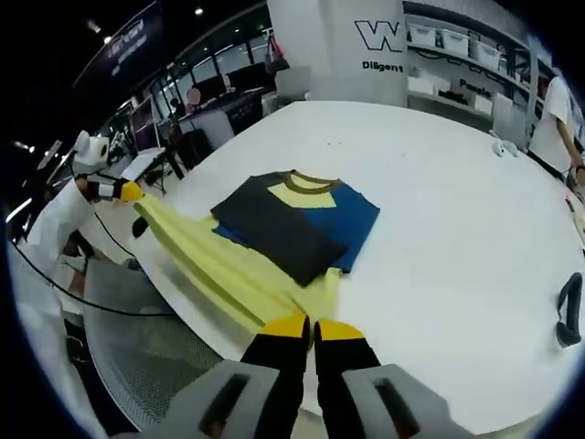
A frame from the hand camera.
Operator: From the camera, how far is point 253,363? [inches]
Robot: Depth: 2.5 inches.
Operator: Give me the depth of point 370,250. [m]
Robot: Its depth is about 0.301 metres.
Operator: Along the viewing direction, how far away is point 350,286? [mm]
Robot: 268 millimetres from the camera.
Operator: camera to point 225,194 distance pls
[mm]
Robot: I'd say 475 millimetres.
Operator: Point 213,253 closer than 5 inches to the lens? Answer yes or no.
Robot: no
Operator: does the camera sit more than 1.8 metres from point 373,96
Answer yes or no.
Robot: no
